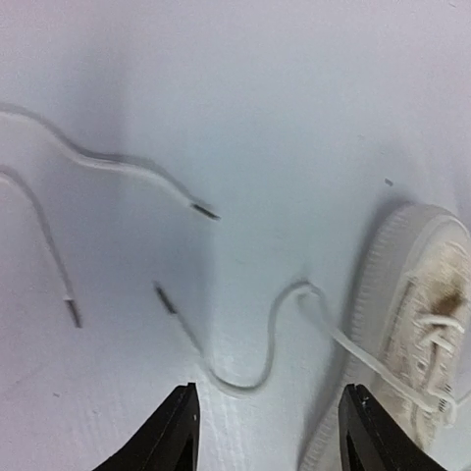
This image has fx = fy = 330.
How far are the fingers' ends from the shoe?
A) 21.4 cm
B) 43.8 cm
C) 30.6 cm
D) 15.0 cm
D
